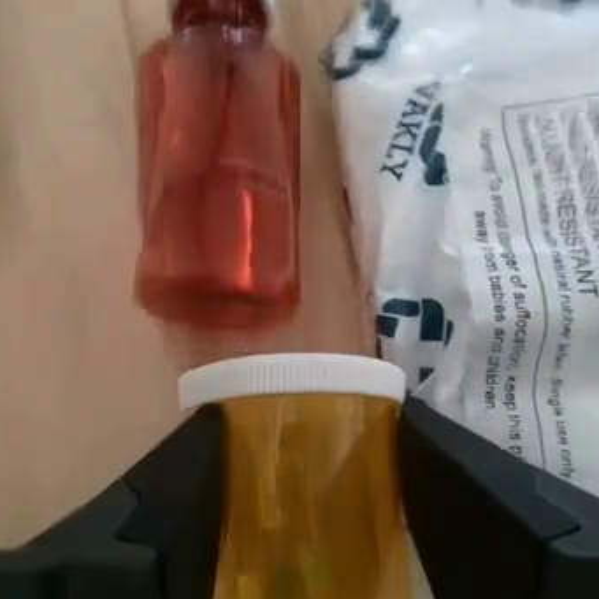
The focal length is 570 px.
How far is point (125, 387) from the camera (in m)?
0.14
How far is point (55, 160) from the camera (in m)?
0.15
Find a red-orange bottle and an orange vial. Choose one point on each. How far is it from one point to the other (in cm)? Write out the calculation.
Red-orange bottle: at (218, 185), depth ≈ 11.9 cm
Orange vial: at (311, 483), depth ≈ 8.4 cm
Gap in the image plane ≈ 5.5 cm
Depth gap = 11.9 − 8.4 = 3.5 cm
Straight-line distance = √(gap in the image plane² + depth gap²) = √(5.5² + 3.5²) = 6.5 cm
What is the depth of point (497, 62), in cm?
11.7
